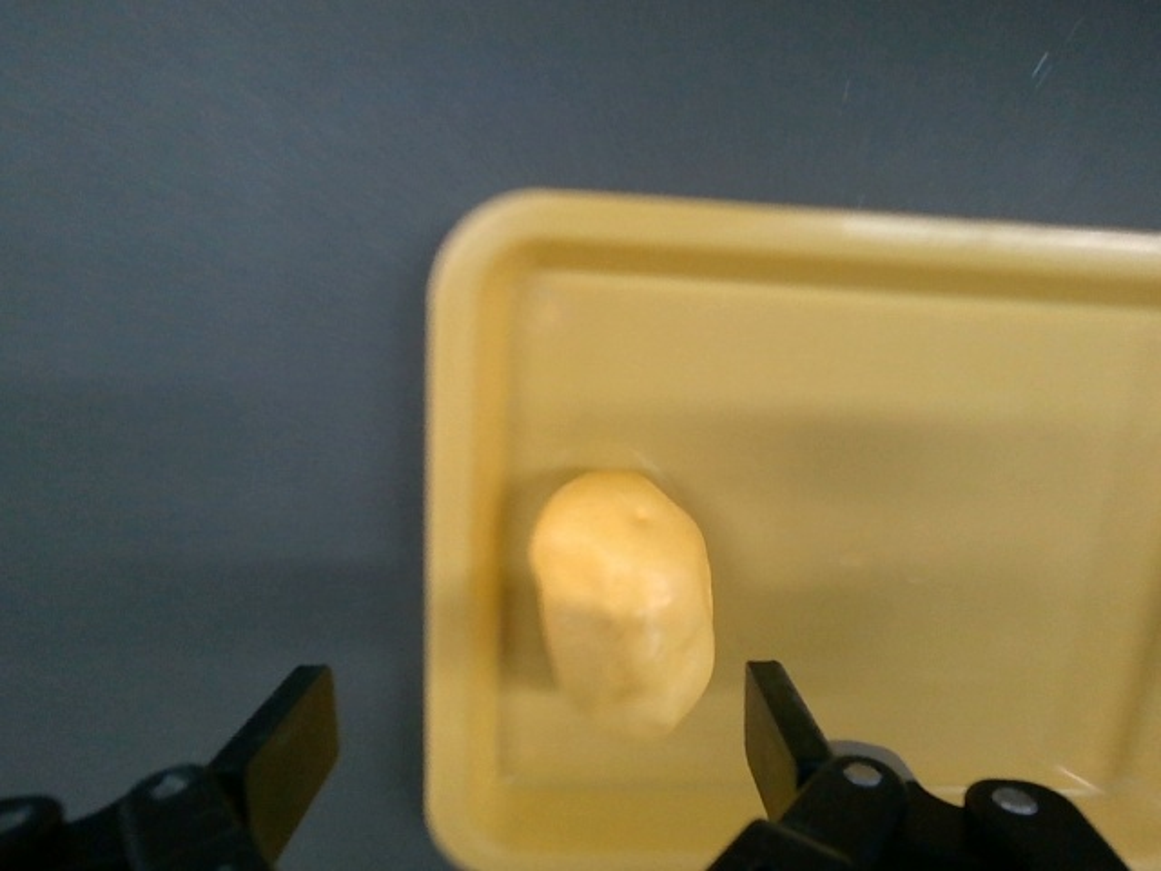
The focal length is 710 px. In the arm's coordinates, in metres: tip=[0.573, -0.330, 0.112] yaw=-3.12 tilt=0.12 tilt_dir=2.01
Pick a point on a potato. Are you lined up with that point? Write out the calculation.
Potato: pixel (619, 557)
Where the gripper would land: (544, 585)
Gap right in the image ≈ 0.024 m
Gap up in the image ≈ 0.011 m
Image right, in the arm's axes = (cos(yaw), sin(yaw)) = (cos(-3.12), sin(-3.12)) = (-1.000, -0.022)
Image up, in the arm's axes = (-sin(yaw), cos(yaw)) = (0.022, -1.000)
Move = gap right · image right + gap up · image up = 0.024 · (-1.000, -0.022) + 0.011 · (0.022, -1.000) = (-0.024, -0.012) m
Target = tip + move = (0.573, -0.330) + (-0.024, -0.012) = (0.549, -0.342) m
Distance to move = √((-0.024)² + (-0.012)²) = 0.027 m
Lined up (within 0.02 m)? 0.027 ≥ 0.02, so no
